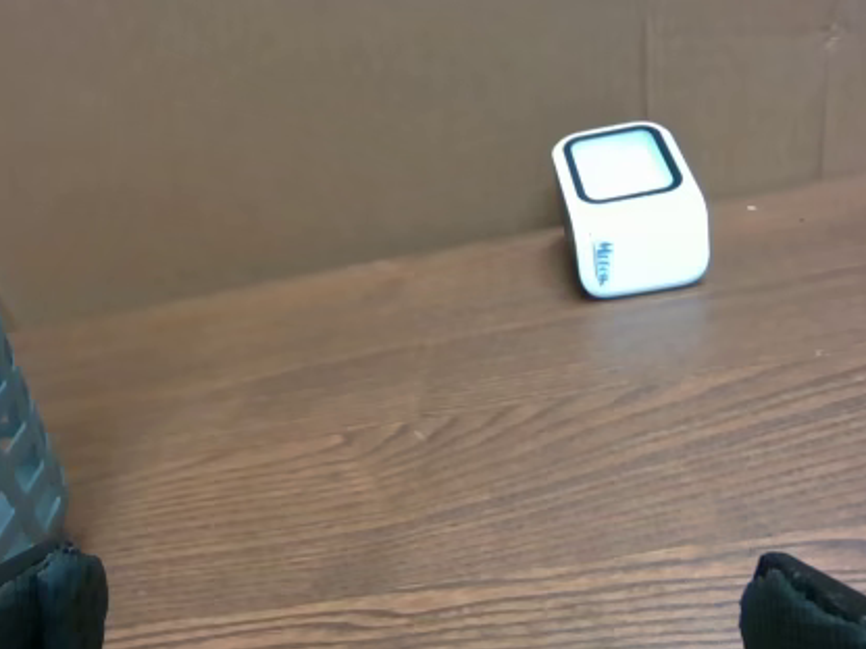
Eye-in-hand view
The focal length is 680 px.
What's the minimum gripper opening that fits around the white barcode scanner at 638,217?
91 millimeters.

